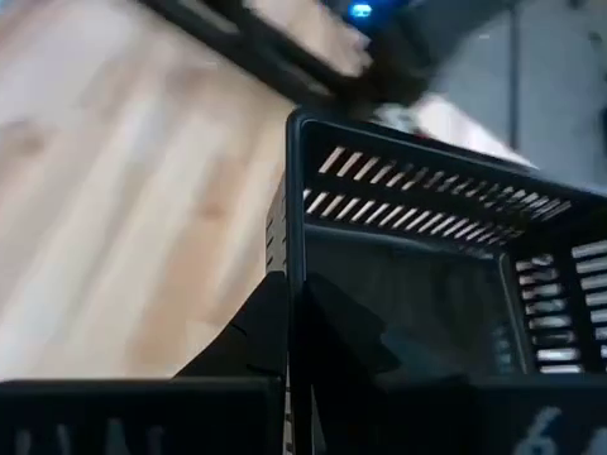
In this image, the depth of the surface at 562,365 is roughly 20 cm.
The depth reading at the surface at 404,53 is 42 cm.
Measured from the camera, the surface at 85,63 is 37 cm away.
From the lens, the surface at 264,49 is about 46 cm away.
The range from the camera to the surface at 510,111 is 259 cm.
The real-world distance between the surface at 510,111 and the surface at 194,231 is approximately 267 cm.
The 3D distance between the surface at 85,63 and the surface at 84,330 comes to 25 cm.
